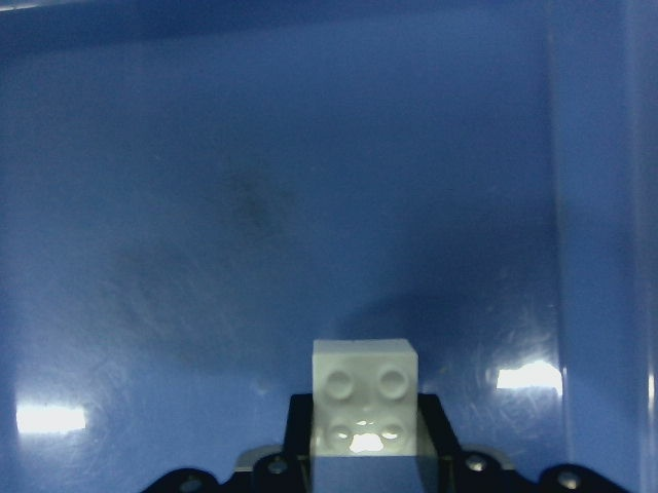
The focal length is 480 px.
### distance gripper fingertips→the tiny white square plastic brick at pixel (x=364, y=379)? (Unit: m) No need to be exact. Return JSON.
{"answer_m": 0.02}

